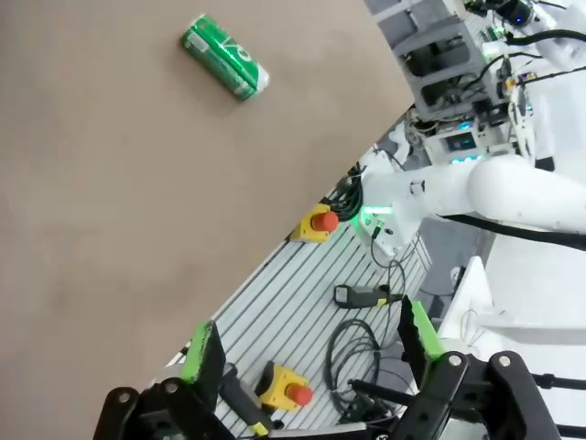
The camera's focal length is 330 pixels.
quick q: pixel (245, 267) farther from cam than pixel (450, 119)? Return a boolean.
false
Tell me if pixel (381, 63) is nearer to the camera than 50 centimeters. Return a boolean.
false
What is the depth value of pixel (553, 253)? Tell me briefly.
In this image, the depth of pixel (553, 253) is roughly 219.7 centimeters.
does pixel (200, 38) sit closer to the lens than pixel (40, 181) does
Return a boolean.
false
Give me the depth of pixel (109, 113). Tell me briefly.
Pixel (109, 113) sits 33.7 centimeters from the camera.
